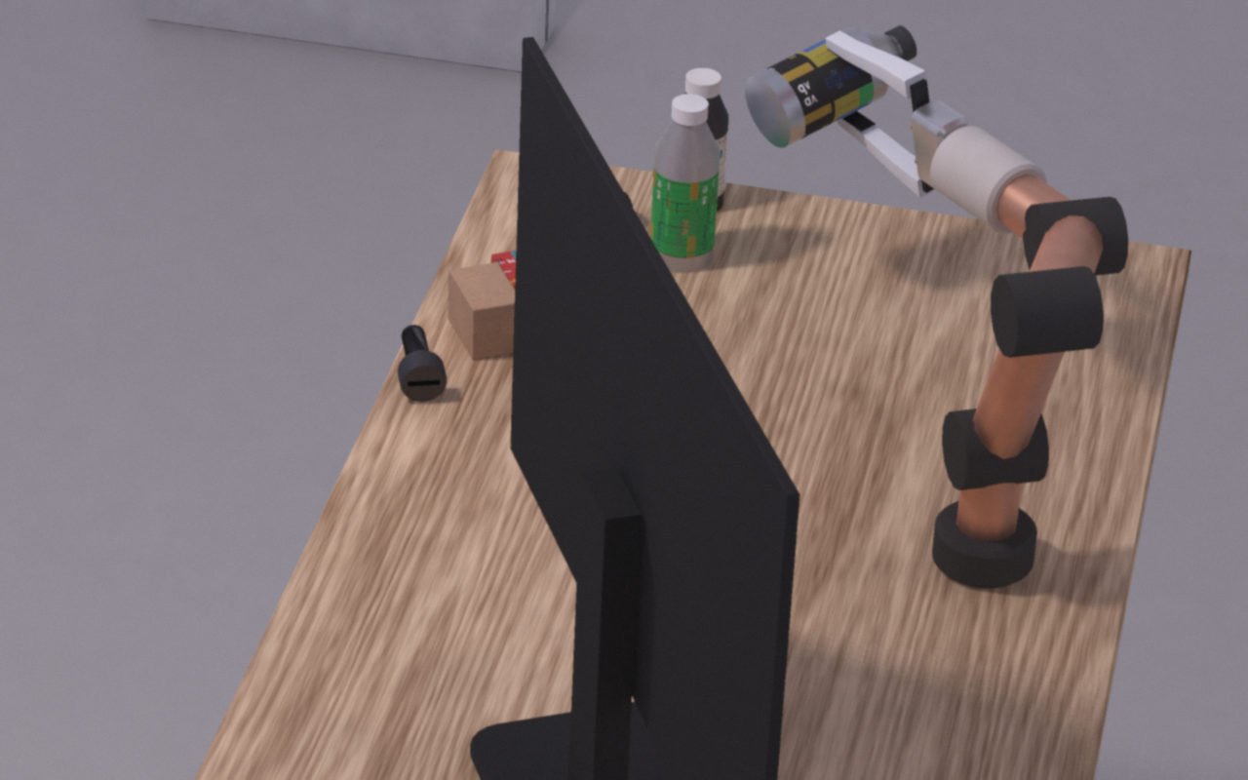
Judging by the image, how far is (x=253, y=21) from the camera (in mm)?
5599

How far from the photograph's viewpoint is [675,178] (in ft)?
11.117

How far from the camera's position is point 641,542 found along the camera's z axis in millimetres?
2683

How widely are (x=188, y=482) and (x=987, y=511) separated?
6.043 feet

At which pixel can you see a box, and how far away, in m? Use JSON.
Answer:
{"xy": [482, 309], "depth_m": 3.290}

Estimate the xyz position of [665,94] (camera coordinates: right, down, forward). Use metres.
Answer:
(0.056, -0.402, 5.524)

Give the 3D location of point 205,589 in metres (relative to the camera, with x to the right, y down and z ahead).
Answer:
(-0.469, 0.223, 4.559)

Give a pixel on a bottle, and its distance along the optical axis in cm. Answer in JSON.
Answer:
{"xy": [818, 87], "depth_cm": 331.2}

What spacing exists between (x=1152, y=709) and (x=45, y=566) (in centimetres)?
124.6

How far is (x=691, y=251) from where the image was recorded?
342.7cm

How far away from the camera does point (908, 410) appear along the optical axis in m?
3.280

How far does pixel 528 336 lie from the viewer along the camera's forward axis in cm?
289.7

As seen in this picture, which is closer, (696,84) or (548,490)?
(548,490)

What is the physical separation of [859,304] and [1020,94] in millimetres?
2207

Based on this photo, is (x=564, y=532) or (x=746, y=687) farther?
(x=564, y=532)

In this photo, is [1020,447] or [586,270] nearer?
[586,270]

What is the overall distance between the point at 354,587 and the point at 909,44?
69.0cm

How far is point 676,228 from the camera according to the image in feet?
11.202

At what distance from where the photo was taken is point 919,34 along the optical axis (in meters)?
5.691
